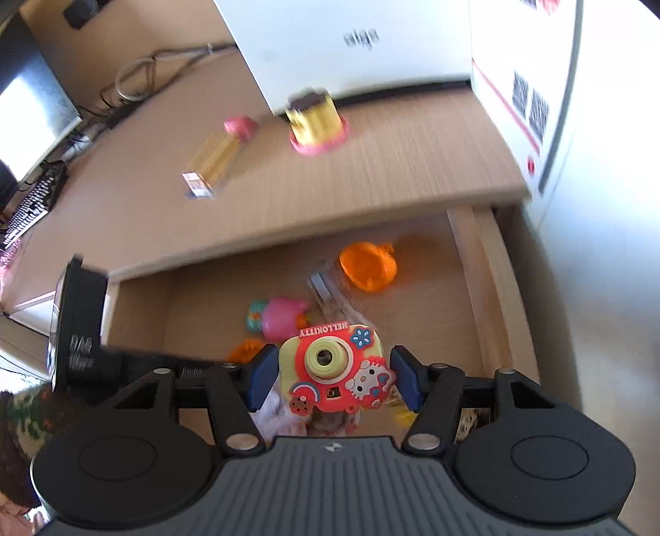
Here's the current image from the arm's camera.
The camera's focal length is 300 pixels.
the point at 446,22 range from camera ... 7.7 inches
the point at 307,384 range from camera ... 4.8 inches
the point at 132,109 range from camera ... 20.3 inches
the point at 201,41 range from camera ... 17.8 inches
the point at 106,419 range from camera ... 2.1 inches
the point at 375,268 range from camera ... 9.8 inches
